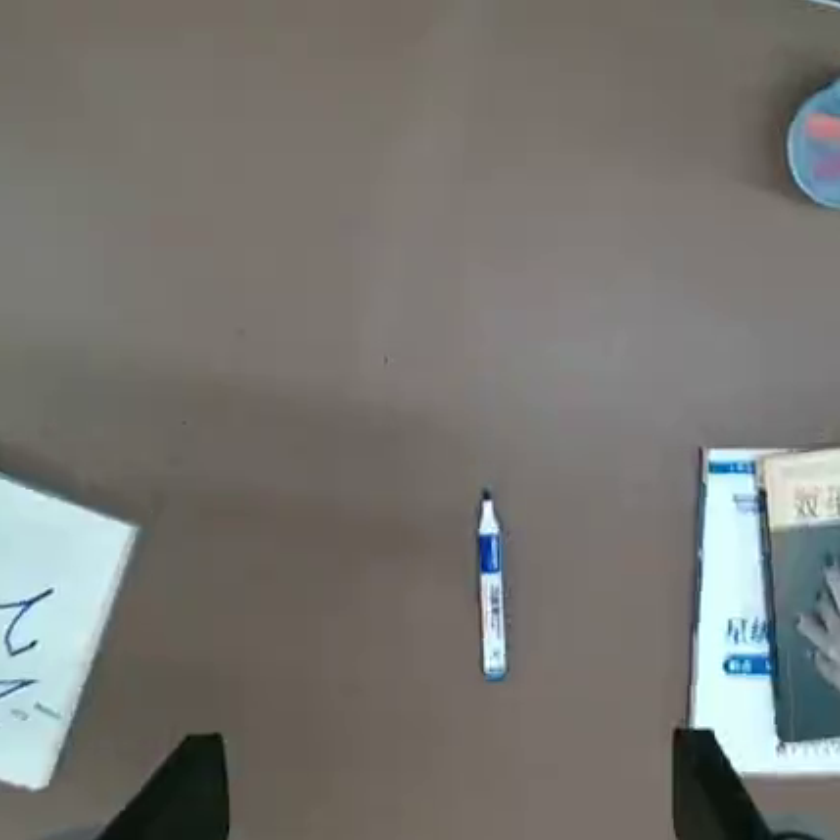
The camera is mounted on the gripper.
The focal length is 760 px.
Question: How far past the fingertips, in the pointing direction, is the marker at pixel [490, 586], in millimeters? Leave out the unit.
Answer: 375

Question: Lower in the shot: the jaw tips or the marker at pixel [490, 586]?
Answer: The jaw tips

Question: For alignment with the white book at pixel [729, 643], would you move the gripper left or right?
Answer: right

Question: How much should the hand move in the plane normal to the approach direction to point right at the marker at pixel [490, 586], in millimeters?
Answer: right: 2; down: 72

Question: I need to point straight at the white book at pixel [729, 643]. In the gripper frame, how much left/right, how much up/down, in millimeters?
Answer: right: 173; down: 115

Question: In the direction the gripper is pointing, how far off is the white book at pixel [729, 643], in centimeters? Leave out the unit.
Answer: 37.8

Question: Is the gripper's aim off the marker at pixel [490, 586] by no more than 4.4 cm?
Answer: No

